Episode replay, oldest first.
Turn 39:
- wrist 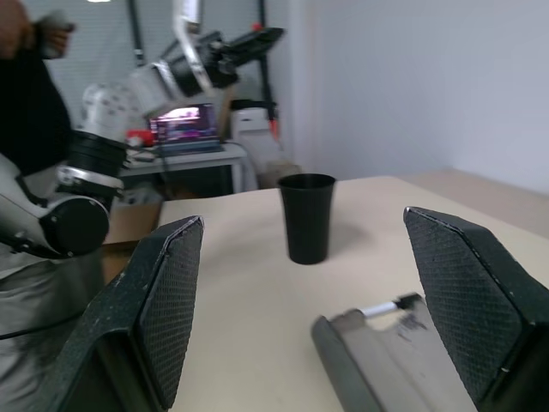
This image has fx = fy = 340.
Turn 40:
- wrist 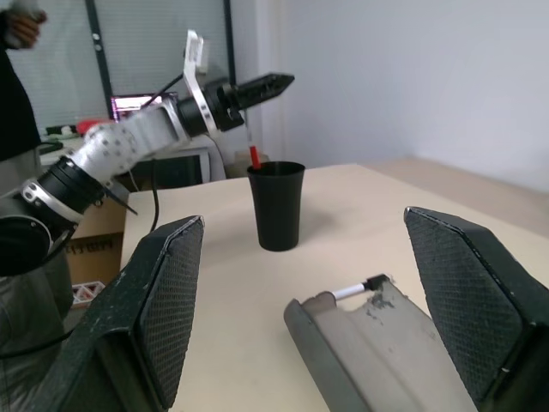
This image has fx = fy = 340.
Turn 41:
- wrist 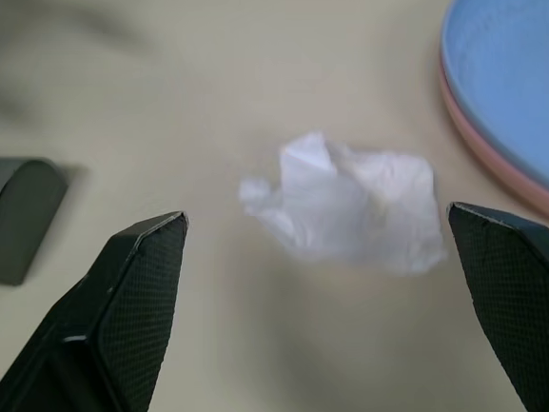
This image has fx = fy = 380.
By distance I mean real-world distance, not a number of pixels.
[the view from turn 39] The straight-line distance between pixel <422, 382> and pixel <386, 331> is 2.6 inches.
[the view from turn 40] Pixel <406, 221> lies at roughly 4.2 inches from the camera.
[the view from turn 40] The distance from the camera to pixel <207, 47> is 15.4 inches.
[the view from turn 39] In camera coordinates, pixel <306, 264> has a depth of 19.0 inches.
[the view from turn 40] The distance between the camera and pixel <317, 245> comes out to 19.7 inches.
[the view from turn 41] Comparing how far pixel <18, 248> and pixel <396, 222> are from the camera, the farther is pixel <18, 248>.
